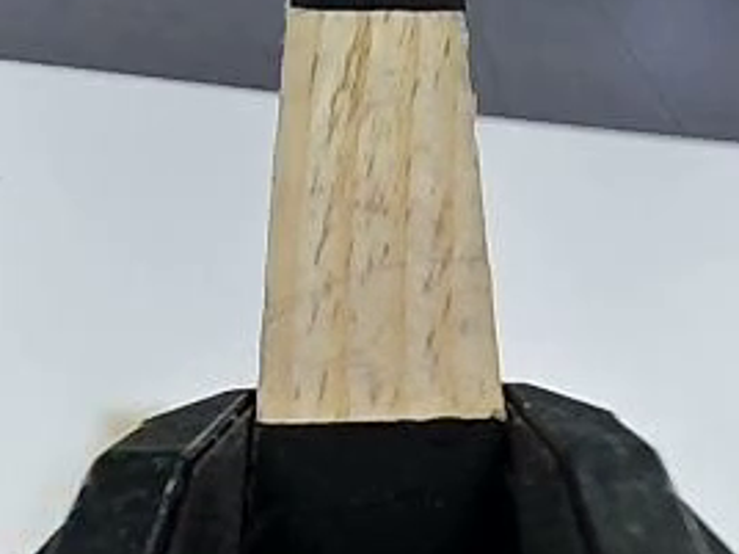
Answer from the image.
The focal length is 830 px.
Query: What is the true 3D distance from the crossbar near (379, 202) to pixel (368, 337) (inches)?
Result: 0.8 inches
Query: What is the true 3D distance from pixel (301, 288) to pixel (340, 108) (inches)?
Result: 1.2 inches
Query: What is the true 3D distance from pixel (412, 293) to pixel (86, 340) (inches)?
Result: 7.4 inches
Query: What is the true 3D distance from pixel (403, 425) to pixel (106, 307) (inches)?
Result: 8.2 inches
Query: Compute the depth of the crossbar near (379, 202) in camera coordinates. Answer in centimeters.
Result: 10.9 centimeters
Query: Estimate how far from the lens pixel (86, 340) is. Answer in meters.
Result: 0.263 meters
